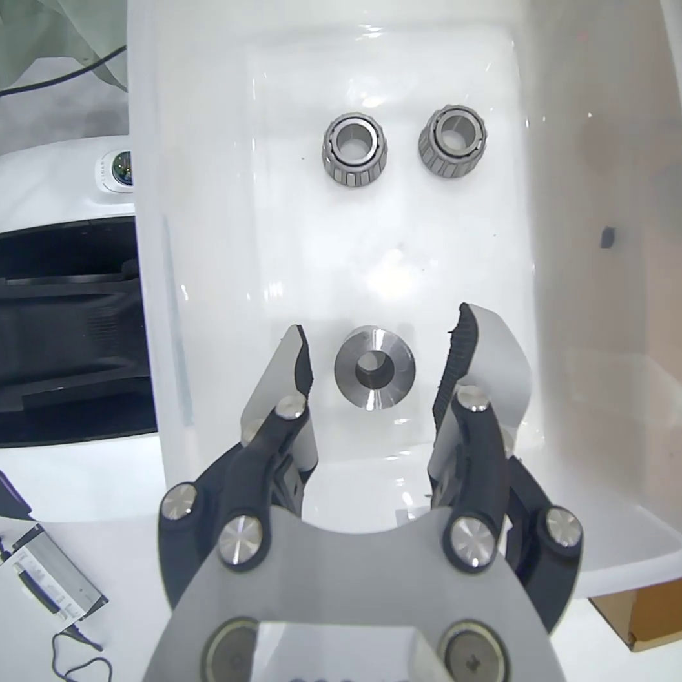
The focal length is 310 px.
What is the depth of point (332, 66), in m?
0.181
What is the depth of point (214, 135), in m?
0.181
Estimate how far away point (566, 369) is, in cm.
17.1
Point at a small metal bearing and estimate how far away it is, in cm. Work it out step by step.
Location: (454, 135)
Edge pixels: (436, 174), (469, 108)
Apparent size = √((469 - 436)² + (174 - 108)²) = 74 px
Real size ≈ 3.9 cm
Distance = focal length × real size / apparent size = 310 × 3.9 / 74 = 16.3 cm
